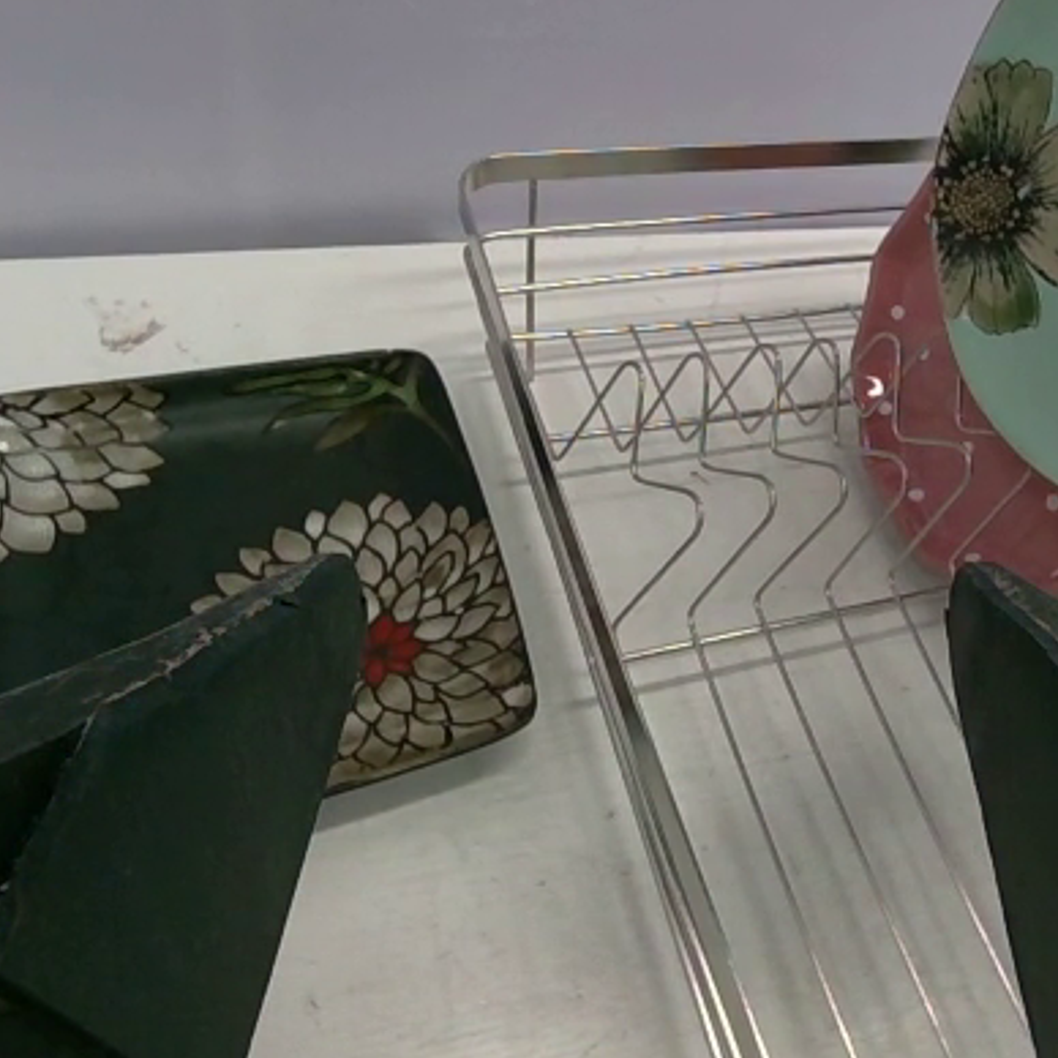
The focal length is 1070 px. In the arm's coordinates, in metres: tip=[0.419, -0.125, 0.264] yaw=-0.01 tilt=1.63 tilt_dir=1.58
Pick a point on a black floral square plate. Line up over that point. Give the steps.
Black floral square plate: pixel (99, 508)
Going straight down, the gripper lands at: (506, 1052)
Error right in the picture ≈ -0.180 m
Error up in the picture ≈ 0.175 m
Picture right, in the arm's axes = (cos(yaw), sin(yaw)) = (cos(-0.01), sin(-0.01)) = (1.000, -0.010)
Picture up, in the arm's axes = (-sin(yaw), cos(yaw)) = (0.010, 1.000)
Move = error right × picture right + error up × picture up = -0.180 × (1.000, -0.010) + 0.175 × (0.010, 1.000) = (-0.178, 0.177) m
Goal = tip + move = (0.419, -0.125) + (-0.178, 0.177) = (0.241, 0.052) m
Distance to move = √((-0.178)² + 0.177²) = 0.251 m
Already lined up (within 0.02 m)? 0.251 ≥ 0.02, so no
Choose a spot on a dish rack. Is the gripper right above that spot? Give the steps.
Dish rack: pixel (753, 609)
Going straight down, the gripper lands at: (506, 1052)
Error right in the picture ≈ 0.082 m
Error up in the picture ≈ 0.175 m
Picture right, in the arm's axes = (cos(yaw), sin(yaw)) = (cos(-0.01), sin(-0.01)) = (1.000, -0.010)
Picture up, in the arm's axes = (-sin(yaw), cos(yaw)) = (0.010, 1.000)
Move = error right × picture right + error up × picture up = 0.082 × (1.000, -0.010) + 0.175 × (0.010, 1.000) = (0.084, 0.174) m
Goal = tip + move = (0.419, -0.125) + (0.084, 0.174) = (0.503, 0.049) m
Distance to move = √(0.084² + 0.174²) = 0.193 m
Lined up (within 0.02 m)? 0.193 ≥ 0.02, so no
